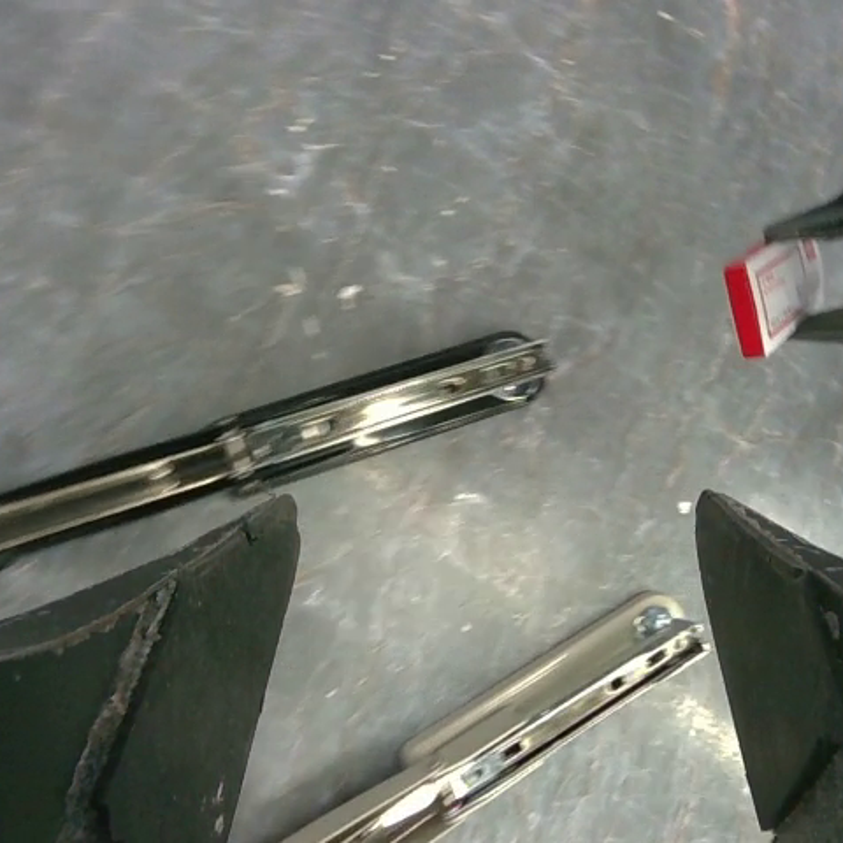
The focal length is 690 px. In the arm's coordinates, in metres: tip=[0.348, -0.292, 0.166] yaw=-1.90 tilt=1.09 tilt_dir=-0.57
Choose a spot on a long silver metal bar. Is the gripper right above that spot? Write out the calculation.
Long silver metal bar: at (471, 756)
Where the gripper would land: (344, 527)
Error right in the picture: about 0.048 m
Error up in the picture: about -0.090 m
Picture right, in the arm's axes = (cos(yaw), sin(yaw)) = (cos(-1.90), sin(-1.90)) = (-0.323, -0.946)
Picture up, in the arm's axes = (-sin(yaw), cos(yaw)) = (0.946, -0.323)
Move = error right * picture right + error up * picture up = 0.048 * (-0.323, -0.946) + (-0.090) * (0.946, -0.323) = (-0.101, -0.016) m
Goal = tip + move = (0.348, -0.292) + (-0.101, -0.016) = (0.247, -0.308) m
Distance to move = sqrt((-0.101)^2 + (-0.016)^2) = 0.102 m
Lined up (within 0.02 m)? 0.102 >= 0.02, so no
